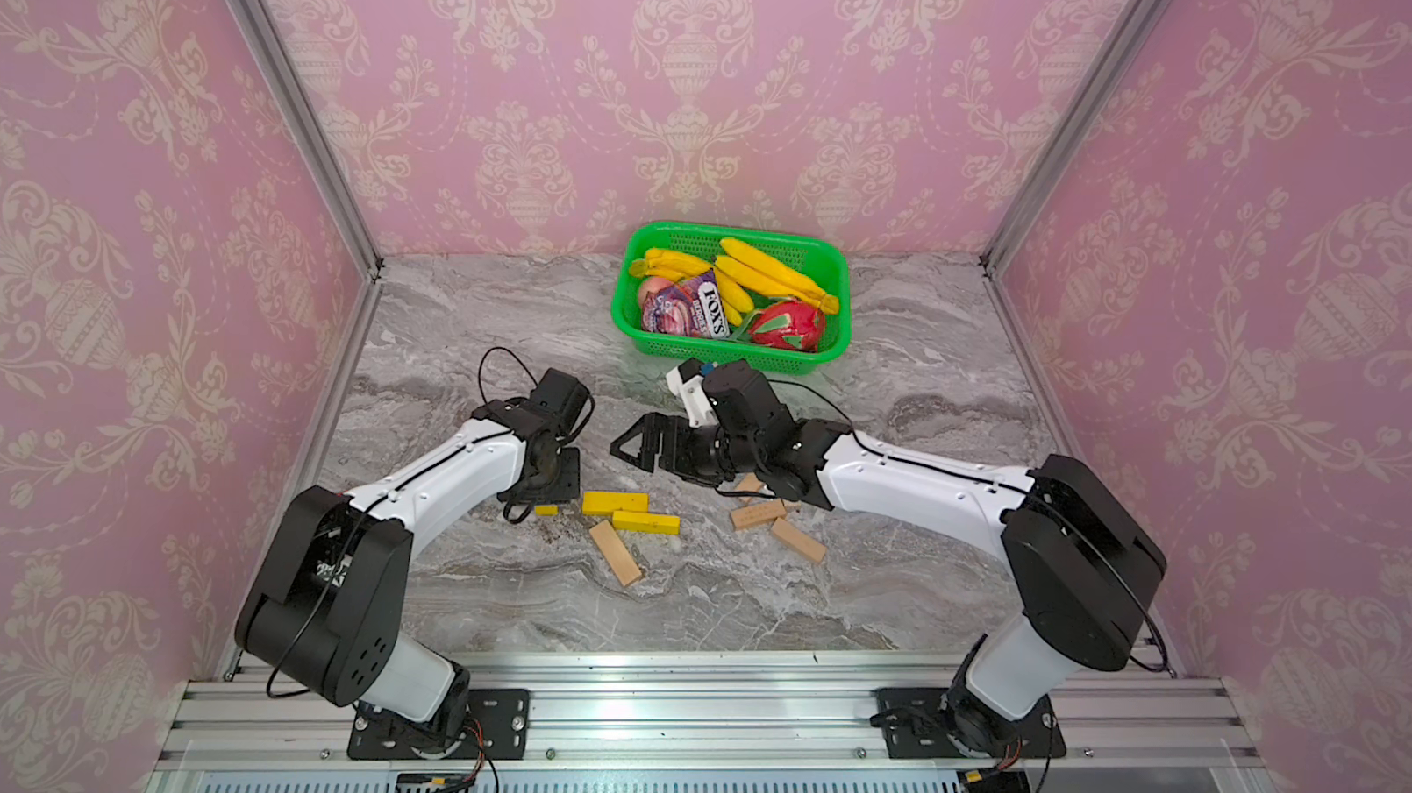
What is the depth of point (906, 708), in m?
0.76
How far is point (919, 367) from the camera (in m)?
1.08
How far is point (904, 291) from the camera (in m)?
1.19
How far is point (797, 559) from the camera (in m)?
0.88
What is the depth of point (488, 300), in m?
1.17
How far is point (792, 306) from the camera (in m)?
1.05
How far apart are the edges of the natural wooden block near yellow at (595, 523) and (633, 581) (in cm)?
9.0
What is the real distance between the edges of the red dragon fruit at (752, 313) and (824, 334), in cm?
11.8
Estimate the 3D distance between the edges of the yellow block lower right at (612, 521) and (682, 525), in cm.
9.5
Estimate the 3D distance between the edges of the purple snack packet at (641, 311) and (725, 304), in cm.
14.2
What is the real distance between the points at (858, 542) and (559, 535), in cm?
40.9
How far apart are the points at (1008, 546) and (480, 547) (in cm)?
66.6
